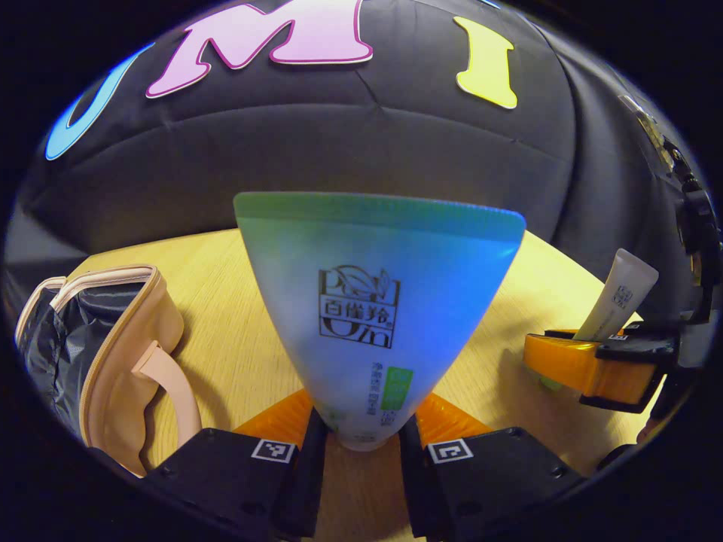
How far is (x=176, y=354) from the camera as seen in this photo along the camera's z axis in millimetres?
156

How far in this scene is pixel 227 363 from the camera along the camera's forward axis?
0.526 ft

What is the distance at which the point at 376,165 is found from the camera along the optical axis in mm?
346

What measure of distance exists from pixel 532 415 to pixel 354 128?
43.0 cm

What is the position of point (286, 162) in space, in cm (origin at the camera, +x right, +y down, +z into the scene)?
(-11.6, -19.2, 32.6)

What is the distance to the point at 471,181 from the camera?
14.82 inches

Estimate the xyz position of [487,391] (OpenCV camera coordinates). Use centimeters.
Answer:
(9.7, 10.5, 14.5)

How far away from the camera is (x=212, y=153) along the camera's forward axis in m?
0.278

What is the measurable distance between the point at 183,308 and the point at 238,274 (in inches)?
3.48

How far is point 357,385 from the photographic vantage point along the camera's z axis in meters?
0.061

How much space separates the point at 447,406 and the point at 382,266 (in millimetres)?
99

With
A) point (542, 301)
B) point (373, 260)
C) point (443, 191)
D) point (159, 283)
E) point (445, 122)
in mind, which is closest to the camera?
point (373, 260)

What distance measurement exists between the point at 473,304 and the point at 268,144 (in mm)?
372

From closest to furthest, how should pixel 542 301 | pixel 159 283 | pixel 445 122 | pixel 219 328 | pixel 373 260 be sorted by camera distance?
1. pixel 373 260
2. pixel 159 283
3. pixel 219 328
4. pixel 542 301
5. pixel 445 122

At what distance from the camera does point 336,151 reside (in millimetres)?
327

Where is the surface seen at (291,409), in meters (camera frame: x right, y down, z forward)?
(-0.032, 0.073, 0.091)

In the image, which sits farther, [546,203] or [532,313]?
[546,203]

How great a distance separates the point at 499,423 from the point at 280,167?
1.433ft

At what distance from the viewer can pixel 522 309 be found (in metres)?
0.234

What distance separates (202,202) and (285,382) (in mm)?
371

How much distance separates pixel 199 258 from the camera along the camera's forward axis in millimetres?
309

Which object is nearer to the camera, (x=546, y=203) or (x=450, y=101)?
(x=450, y=101)

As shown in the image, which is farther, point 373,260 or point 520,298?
point 520,298
